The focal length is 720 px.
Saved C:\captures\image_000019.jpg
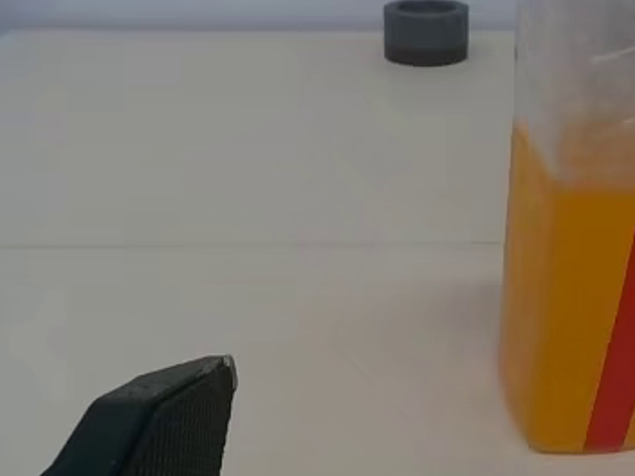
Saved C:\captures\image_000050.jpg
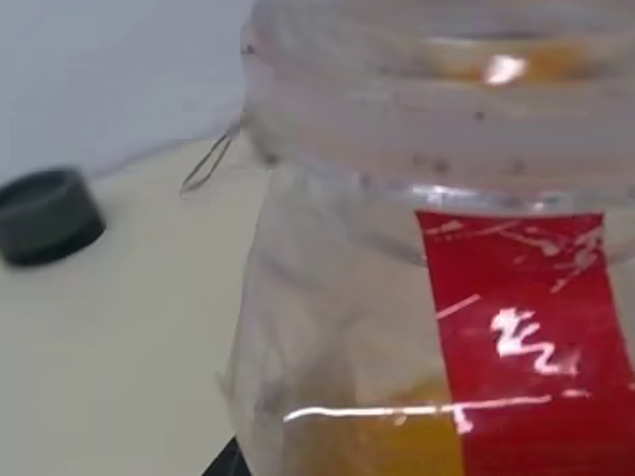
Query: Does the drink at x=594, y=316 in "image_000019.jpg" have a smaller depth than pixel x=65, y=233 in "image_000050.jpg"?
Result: yep
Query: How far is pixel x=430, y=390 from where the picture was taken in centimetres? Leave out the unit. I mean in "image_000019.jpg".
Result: 21.6
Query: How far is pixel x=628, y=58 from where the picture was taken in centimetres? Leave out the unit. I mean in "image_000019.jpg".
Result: 14.2
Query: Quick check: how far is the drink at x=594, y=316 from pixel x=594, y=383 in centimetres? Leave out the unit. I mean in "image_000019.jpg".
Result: 2.1
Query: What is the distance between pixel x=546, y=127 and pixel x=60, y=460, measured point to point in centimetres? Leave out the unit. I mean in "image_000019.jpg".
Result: 12.3
